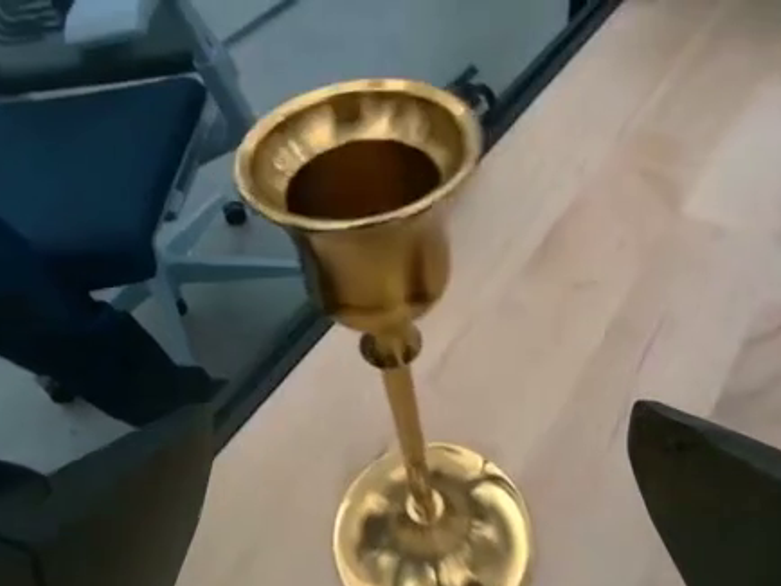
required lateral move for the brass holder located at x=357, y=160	left
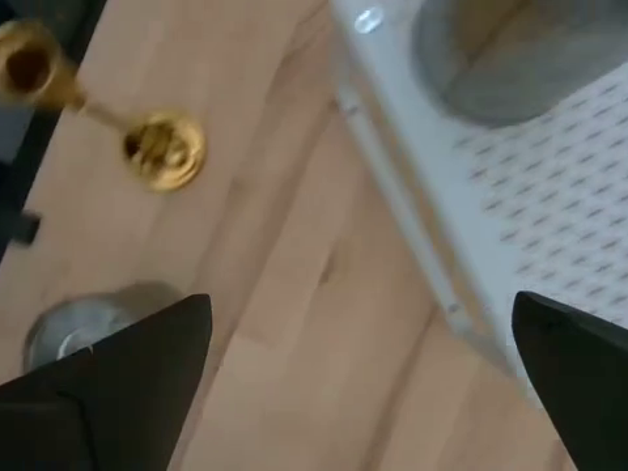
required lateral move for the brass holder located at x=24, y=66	left
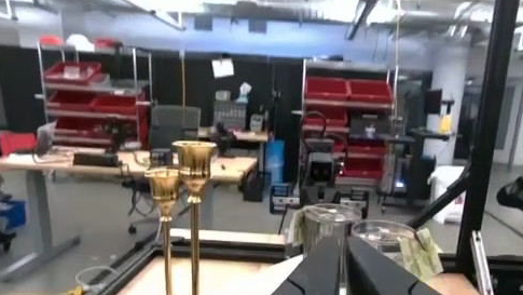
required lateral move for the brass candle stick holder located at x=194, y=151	left
